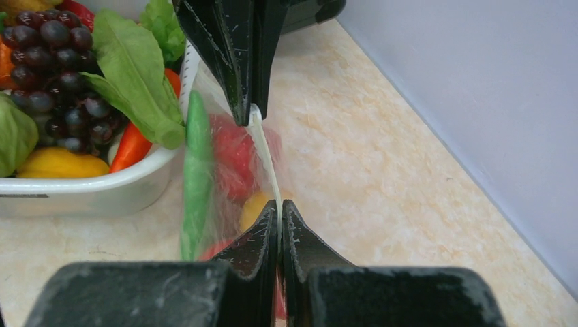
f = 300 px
Given the gripper's current pointing direction, how far ahead of the fingertips is the white basket at <125, 200>? Approximately 9.4 cm.
Compute the distance along the gripper's forward axis from the finger tips to the long green pod at <198, 174>. Around 6.7 cm forward.
Determine the left-right offset of the long green pod at <198, 174> from the fingertips. Should be 6.9 cm left.
Give the lateral move that would center the gripper on the white basket at <125, 200>. It comes to 17.1 cm left.
